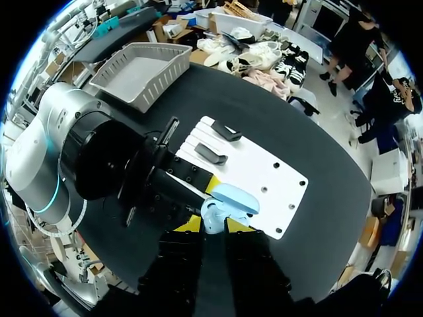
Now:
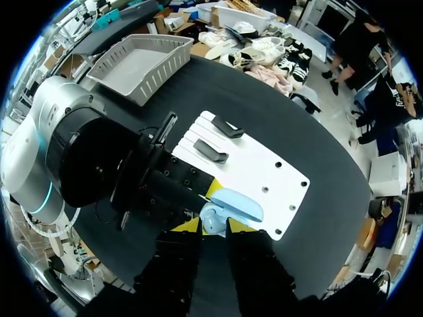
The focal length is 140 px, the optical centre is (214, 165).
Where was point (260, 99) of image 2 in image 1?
[257, 103]
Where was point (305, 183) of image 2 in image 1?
[304, 183]
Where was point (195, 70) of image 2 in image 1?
[194, 77]
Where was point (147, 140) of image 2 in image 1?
[152, 142]
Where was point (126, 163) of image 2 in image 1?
[133, 162]
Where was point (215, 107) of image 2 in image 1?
[215, 113]
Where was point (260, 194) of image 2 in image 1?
[258, 193]
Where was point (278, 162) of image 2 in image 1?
[276, 163]
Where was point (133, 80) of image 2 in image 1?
[136, 88]
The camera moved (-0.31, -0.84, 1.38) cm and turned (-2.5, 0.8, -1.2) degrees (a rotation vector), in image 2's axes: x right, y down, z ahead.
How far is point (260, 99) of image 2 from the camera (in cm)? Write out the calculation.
Same point in image 1: (257, 103)
Lens distortion: too large to triangulate
Depth ≈ 31.4 cm
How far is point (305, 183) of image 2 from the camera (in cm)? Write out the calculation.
Same point in image 1: (304, 183)
Lens distortion: too large to triangulate
Depth ≈ 26.5 cm
